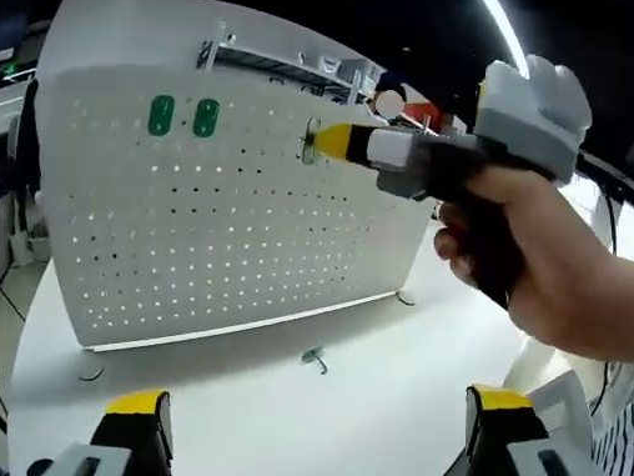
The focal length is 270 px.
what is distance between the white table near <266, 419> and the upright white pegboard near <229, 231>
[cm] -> ~24.6 centimetres
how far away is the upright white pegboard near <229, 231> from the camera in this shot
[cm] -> ~33.3 centimetres
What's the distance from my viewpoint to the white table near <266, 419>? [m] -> ~0.266 metres
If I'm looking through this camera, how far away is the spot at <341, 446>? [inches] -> ~9.7 inches
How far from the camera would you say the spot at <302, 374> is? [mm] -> ~352 millimetres
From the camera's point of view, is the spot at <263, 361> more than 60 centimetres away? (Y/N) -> N
